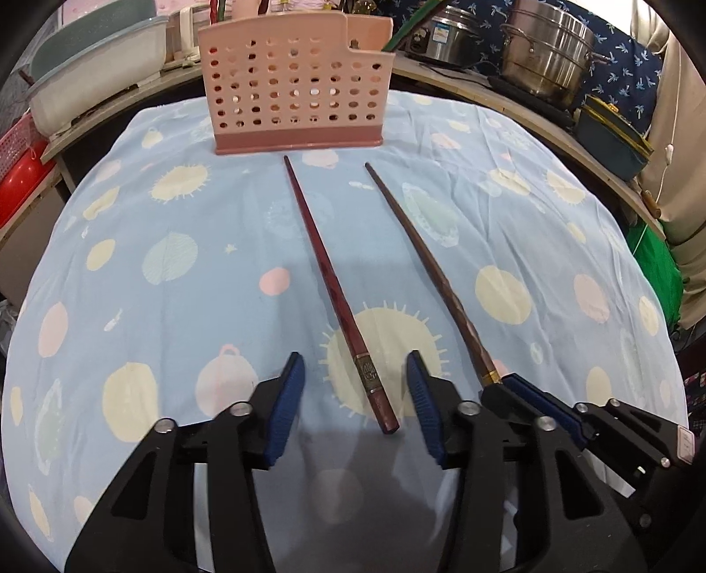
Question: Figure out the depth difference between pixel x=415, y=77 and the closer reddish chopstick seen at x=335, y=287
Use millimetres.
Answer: The depth of pixel x=415, y=77 minus the depth of the reddish chopstick seen at x=335, y=287 comes out to 353 mm.

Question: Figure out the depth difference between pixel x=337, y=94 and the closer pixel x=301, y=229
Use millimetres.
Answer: The depth of pixel x=337, y=94 minus the depth of pixel x=301, y=229 comes out to 31 mm.

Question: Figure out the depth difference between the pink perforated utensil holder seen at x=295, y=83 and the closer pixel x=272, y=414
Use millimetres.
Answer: The depth of the pink perforated utensil holder seen at x=295, y=83 minus the depth of pixel x=272, y=414 comes out to 117 mm.

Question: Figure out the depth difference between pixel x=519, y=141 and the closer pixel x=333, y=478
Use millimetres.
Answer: The depth of pixel x=519, y=141 minus the depth of pixel x=333, y=478 comes out to 225 mm.

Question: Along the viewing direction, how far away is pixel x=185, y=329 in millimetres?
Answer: The camera is separated from pixel x=185, y=329 by 131 mm.

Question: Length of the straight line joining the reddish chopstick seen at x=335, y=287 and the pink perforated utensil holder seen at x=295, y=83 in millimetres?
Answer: Taking depth into account, the reddish chopstick seen at x=335, y=287 and the pink perforated utensil holder seen at x=295, y=83 are 195 mm apart.

